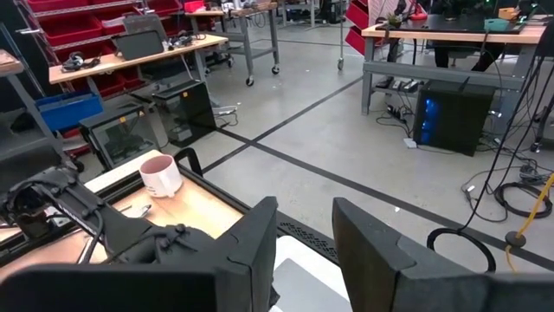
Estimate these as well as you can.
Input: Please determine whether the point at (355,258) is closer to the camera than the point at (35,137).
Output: yes
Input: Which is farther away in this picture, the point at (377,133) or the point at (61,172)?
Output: the point at (377,133)
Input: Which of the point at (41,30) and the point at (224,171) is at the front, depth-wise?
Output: the point at (224,171)
